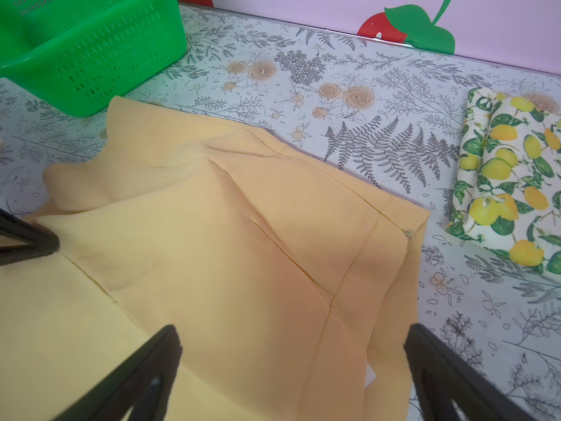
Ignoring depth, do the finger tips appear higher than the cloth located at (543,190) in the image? no
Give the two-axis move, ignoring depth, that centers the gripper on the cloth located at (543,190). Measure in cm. 22.9 to the right, then 0.3 up
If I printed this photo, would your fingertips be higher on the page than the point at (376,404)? yes
